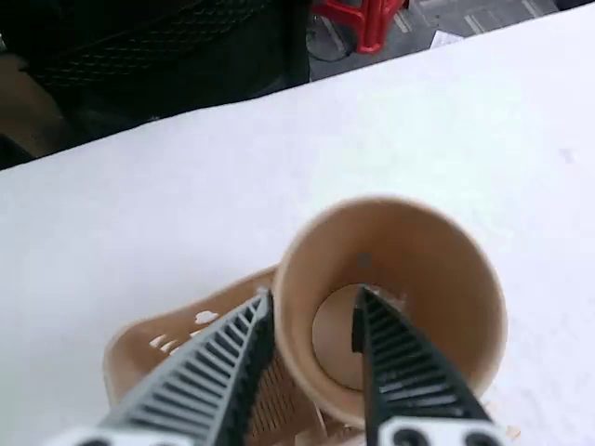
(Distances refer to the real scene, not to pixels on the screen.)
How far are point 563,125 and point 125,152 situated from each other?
1.353 ft

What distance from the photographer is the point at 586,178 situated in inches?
14.92

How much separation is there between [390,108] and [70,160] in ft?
0.985

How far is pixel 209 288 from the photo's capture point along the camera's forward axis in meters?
0.341

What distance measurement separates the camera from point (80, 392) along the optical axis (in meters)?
0.310

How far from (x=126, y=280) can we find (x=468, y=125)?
33.5 cm

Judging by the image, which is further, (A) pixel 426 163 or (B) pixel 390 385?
(A) pixel 426 163

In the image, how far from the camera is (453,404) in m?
0.084

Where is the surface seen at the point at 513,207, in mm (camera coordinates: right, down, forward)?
(187, -13, 365)

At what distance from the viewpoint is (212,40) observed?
618 mm

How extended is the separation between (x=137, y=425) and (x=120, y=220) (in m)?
0.309

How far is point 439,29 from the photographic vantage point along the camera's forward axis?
133.1cm

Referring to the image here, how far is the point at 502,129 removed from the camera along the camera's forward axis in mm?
398

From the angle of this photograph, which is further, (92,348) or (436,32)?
(436,32)

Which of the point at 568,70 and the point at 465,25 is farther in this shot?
the point at 465,25

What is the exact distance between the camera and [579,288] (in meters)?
0.337

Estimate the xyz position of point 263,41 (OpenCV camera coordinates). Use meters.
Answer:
(-0.054, -0.288, 0.668)

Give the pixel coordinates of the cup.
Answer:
[417, 268]
